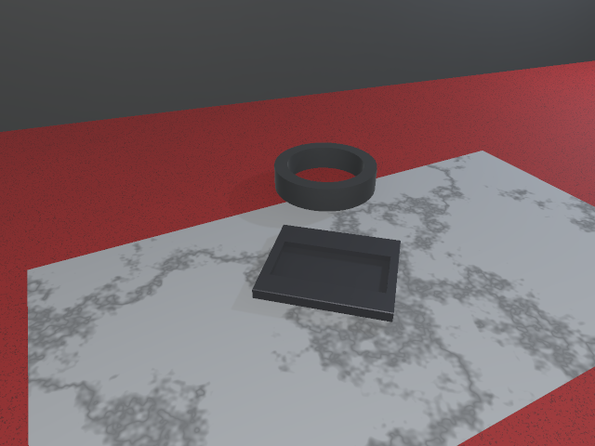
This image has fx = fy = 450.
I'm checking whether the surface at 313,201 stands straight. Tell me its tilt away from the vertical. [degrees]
0

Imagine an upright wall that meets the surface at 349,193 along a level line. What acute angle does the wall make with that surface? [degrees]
0

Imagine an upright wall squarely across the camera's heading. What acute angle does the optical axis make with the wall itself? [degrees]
56

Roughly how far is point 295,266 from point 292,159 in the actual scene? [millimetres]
153

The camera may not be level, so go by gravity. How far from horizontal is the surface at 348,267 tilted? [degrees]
0

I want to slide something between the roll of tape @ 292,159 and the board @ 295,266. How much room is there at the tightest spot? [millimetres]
40

